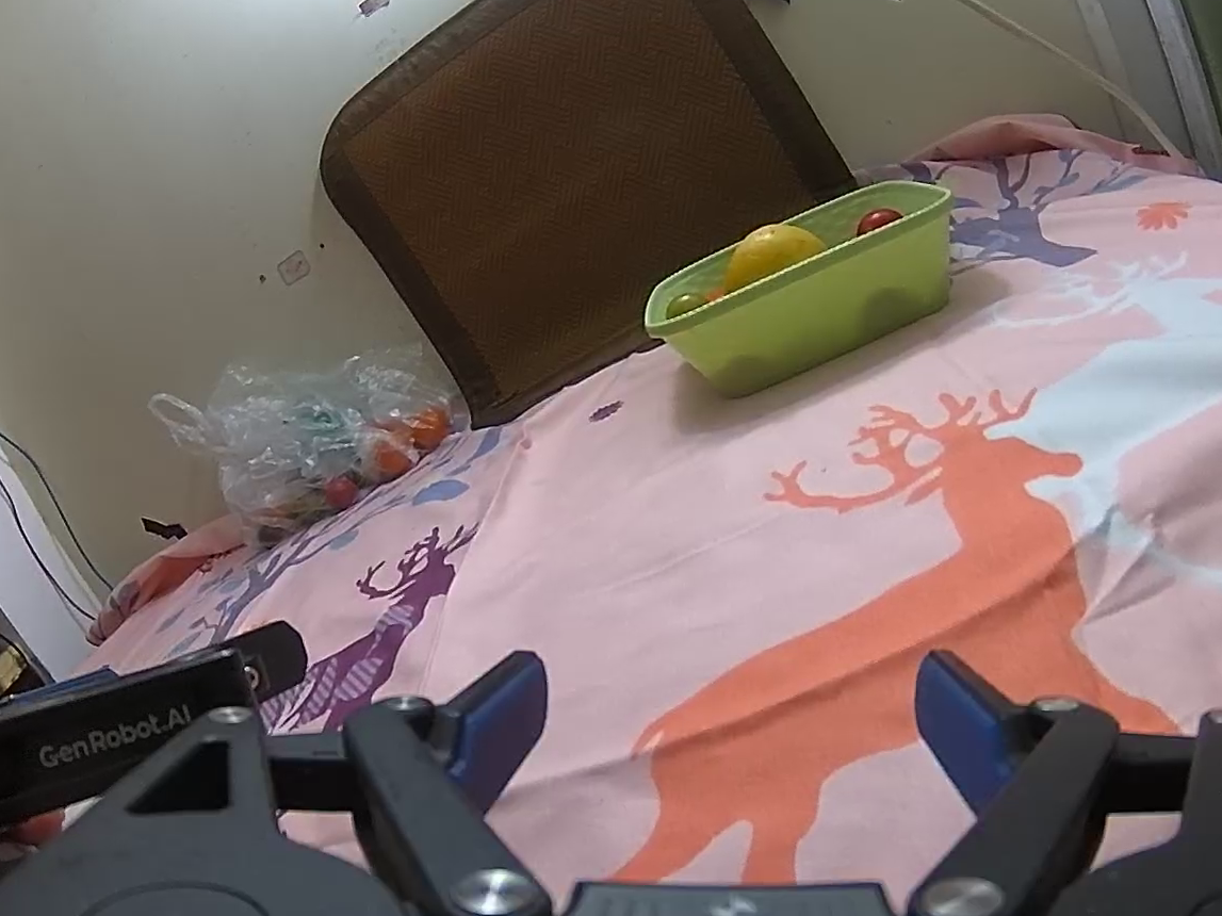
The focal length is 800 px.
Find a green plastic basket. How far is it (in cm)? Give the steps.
Position in the image: (821, 307)
Endpoints: (672, 347), (950, 227)
Apparent size = sqrt((950 - 672)^2 + (347 - 227)^2) = 303 px
Real size: about 15.4 cm
Distance from the camera = focal length * real size / apparent size = 800 * 15.4 / 303 = 40.7 cm
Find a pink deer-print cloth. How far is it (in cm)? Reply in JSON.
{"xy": [747, 541], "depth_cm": 29.4}
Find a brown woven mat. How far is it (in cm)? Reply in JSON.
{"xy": [576, 158], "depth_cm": 62.3}
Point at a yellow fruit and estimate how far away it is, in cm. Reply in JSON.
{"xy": [770, 251], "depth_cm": 40.5}
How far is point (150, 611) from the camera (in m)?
0.699
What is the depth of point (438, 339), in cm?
70.2
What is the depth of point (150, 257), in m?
0.659
